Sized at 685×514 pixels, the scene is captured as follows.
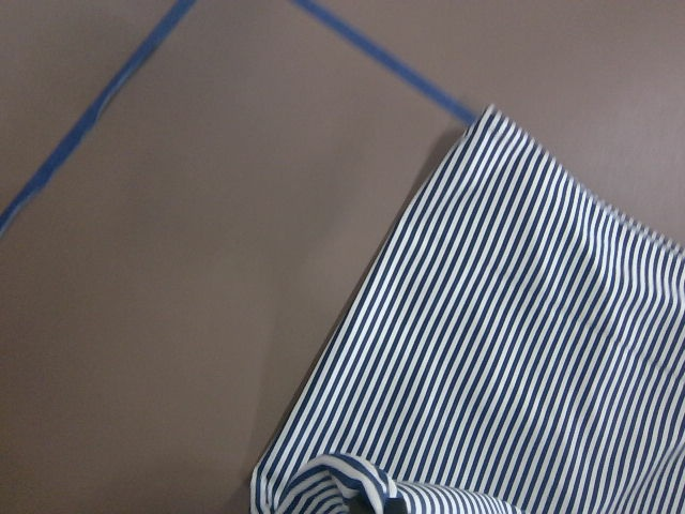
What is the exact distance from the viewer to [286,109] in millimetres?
318

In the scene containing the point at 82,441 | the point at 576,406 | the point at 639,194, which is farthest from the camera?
the point at 639,194

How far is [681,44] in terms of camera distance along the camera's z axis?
35.3 cm

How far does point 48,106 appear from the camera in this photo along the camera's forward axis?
303 millimetres

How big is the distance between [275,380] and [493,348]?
0.452ft

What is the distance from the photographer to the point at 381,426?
300mm

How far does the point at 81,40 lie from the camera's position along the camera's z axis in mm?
310

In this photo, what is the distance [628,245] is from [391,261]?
0.535 feet

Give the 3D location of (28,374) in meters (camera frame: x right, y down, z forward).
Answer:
(-0.182, 0.066, 0.287)

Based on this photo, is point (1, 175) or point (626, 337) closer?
point (1, 175)

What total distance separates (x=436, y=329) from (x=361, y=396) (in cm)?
6.2

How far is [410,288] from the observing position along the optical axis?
313mm

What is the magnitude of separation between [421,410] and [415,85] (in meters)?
0.21

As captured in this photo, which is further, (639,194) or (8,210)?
(639,194)

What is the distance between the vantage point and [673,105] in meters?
0.35

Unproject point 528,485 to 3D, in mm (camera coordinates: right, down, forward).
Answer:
(114, 139, 306)

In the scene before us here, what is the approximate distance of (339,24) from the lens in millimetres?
328

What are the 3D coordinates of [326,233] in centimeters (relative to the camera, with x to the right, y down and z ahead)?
(-1.0, -1.6, 31.2)

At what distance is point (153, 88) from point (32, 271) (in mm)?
132

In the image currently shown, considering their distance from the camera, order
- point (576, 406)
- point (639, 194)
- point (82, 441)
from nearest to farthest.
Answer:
1. point (82, 441)
2. point (576, 406)
3. point (639, 194)

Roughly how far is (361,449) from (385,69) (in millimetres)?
241

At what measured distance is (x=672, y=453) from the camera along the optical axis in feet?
1.05
